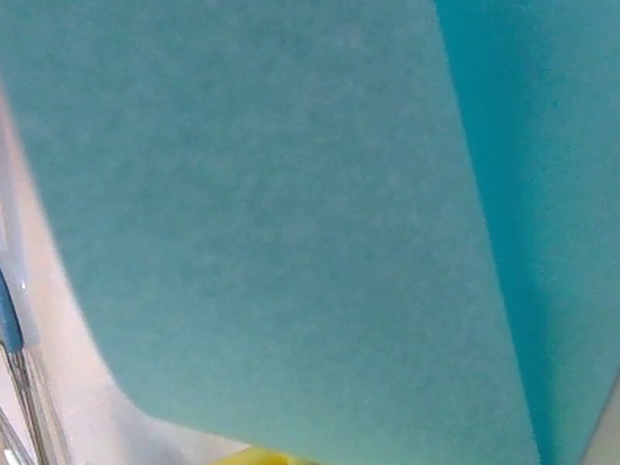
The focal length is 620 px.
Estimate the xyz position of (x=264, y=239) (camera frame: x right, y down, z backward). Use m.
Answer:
(-0.005, 0.001, -0.062)

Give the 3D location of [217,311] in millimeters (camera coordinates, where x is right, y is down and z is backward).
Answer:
(-10, 8, -65)

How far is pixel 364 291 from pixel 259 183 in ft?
0.05

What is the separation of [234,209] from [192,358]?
0.02 m

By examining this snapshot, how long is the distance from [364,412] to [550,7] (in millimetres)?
44

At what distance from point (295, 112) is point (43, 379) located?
0.31 meters

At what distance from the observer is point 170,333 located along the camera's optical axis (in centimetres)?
6.6

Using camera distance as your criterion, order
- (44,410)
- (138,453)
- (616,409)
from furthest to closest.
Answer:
(44,410) → (138,453) → (616,409)

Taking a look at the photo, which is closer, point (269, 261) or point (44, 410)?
point (269, 261)

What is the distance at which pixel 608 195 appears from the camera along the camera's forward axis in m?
0.05

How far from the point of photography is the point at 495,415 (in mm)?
64

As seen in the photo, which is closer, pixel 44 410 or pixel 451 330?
pixel 451 330

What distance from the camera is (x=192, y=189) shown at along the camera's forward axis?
6.1cm

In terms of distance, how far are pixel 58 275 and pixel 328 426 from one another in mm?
188

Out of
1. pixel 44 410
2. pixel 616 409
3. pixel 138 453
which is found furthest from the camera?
pixel 44 410

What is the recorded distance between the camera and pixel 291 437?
0.07m

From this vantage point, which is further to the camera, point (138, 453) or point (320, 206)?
point (138, 453)

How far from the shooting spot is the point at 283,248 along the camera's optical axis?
0.205 feet

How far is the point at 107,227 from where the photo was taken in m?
0.06

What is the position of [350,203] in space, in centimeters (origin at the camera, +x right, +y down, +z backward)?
(0.4, -0.3, -6.1)

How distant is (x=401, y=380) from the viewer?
2.57 inches

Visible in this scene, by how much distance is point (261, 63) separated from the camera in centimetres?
5.8
